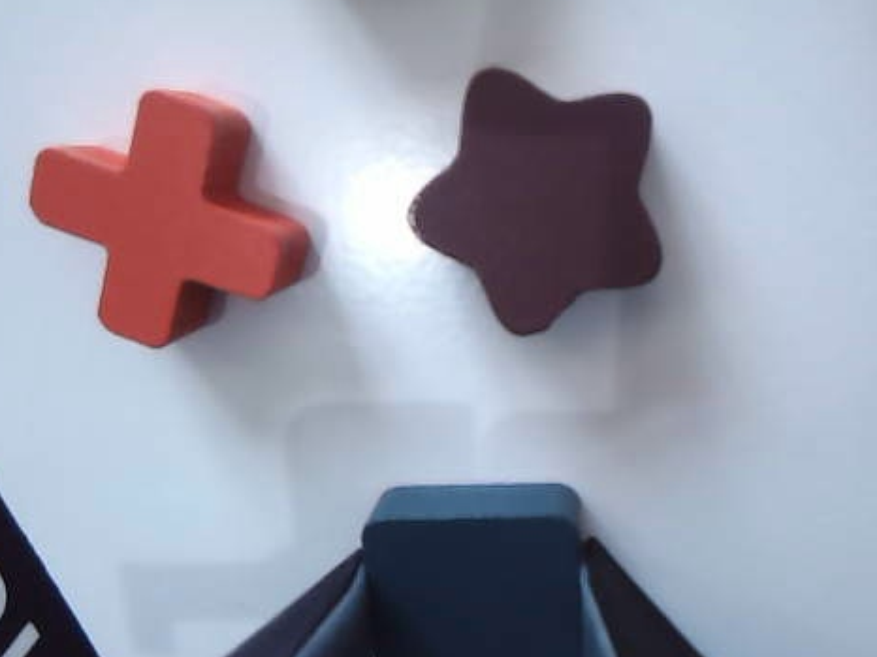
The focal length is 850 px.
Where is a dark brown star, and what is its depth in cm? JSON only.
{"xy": [535, 204], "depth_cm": 11.4}
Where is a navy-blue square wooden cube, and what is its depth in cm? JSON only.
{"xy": [471, 563], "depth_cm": 12.3}
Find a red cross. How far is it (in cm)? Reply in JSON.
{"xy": [170, 219], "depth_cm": 11.9}
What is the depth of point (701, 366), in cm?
13.3
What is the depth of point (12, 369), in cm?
14.3
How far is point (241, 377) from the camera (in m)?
0.14
